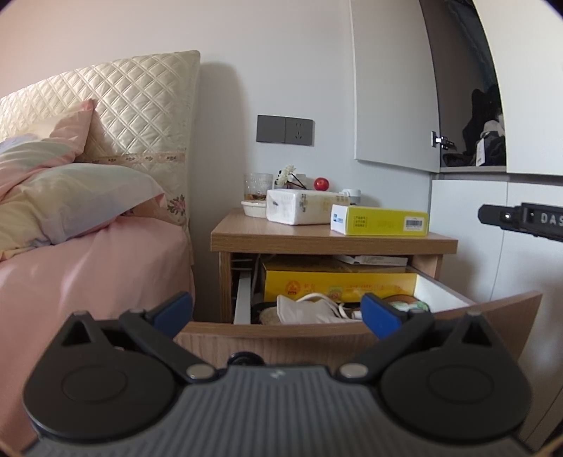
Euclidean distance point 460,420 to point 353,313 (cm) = 35
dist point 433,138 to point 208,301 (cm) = 98
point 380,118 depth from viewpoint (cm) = 77
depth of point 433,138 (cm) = 79
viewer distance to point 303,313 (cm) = 31
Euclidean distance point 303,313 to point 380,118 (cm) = 73
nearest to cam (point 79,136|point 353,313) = point 353,313
